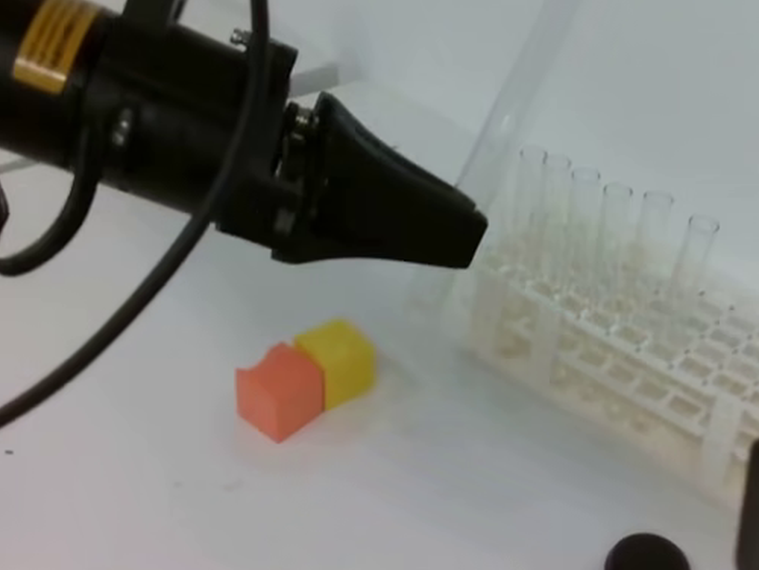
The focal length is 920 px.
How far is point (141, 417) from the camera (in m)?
0.546
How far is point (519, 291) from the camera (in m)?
0.564
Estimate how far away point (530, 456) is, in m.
0.543
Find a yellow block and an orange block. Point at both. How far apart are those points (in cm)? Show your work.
Yellow block: at (342, 356), depth ≈ 55.2 cm
Orange block: at (278, 391), depth ≈ 52.1 cm
Gap in the image plane ≈ 3.7 cm
Depth gap = 55.2 − 52.1 = 3.1 cm
Total distance = √(gap in the image plane² + depth gap²) = √(3.7² + 3.1²) = 4.8 cm
